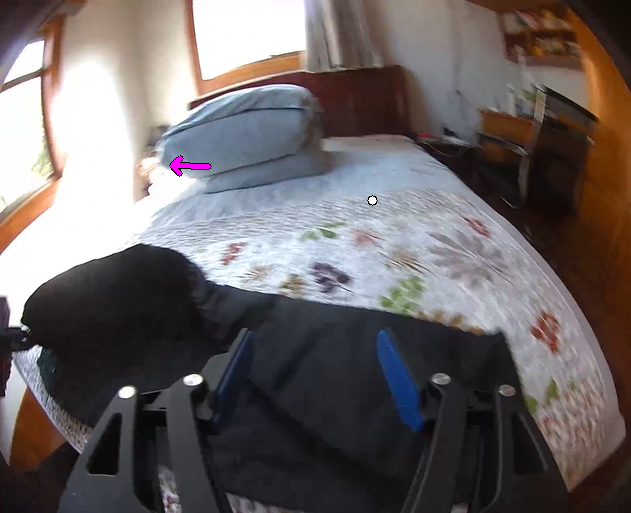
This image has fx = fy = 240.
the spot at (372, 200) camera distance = 597 mm
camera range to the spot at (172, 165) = 895 mm
